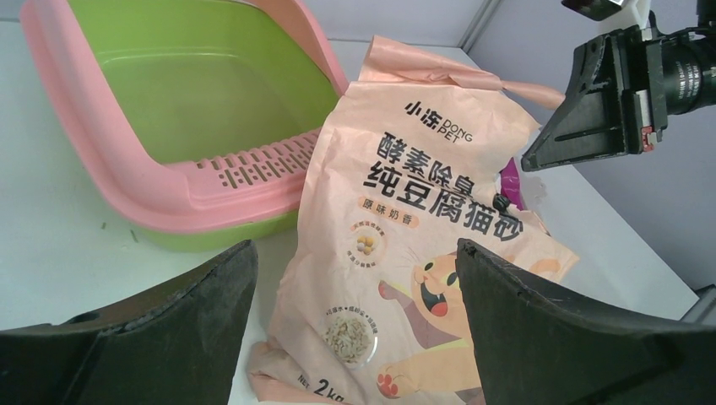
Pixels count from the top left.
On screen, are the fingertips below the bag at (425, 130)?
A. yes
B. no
A. yes
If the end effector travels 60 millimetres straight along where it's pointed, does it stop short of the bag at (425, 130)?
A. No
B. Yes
B. Yes
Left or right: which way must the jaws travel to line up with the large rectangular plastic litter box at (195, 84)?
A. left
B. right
A. left
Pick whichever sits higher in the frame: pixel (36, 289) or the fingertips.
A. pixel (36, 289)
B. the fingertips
B. the fingertips
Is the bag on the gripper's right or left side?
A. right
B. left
A. right
